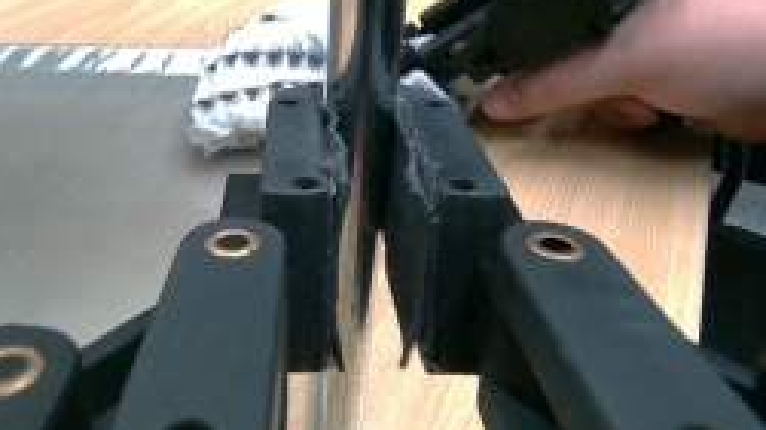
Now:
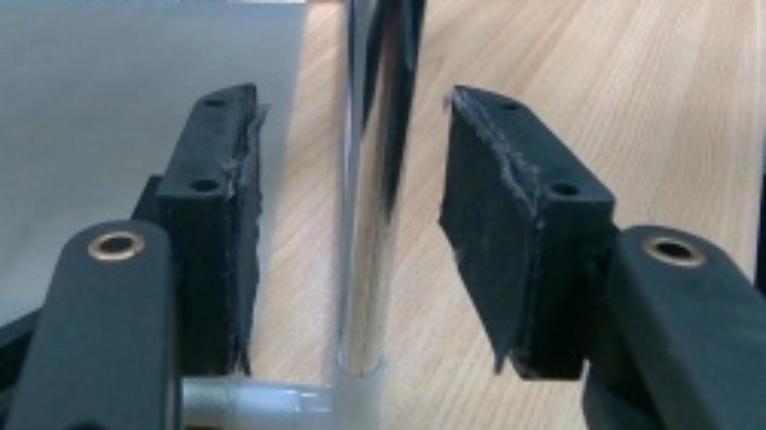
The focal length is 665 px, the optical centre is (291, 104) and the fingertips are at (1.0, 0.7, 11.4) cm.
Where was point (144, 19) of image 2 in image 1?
[132, 97]
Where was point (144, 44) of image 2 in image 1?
[132, 123]
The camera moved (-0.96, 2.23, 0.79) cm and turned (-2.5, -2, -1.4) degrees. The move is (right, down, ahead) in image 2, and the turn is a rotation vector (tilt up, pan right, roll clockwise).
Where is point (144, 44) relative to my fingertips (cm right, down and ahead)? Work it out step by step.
Same point in image 1: (132, 123)
Lens distortion: small
Corrected for the turn = (132, 123) rotated by (2.5, 2, 1.4) degrees = (156, 90)
Parallax in y = 90 - 44 = 46 px
Pixels from centre = 90 - 104 = -14 px
Depth = (focal length * move down - pixels from centre * move ahead) / parallax = (665 * 2.23 - (-14) * 0.79) / 46 = (1482.95 - (-11.06)) / 46 = 1494.01 / 46 = 32.5 cm
Right of the camera = (x - centre x) * depth / focal length = (144 - 291) * 32.5 / 665 = -7.2 cm
Down from the camera = (y - centre y) * depth / focal length = (44 - 104) * 32.5 / 665 = -2.9 cm
From the fingertips = (right, down, depth) - fingertips = (-7.2, -2.9, 32.5) - (1.0, 0.7, 11.4) = (-8.2, -3.6, 21.1) cm
Would the fingertips close on that exact spot? no
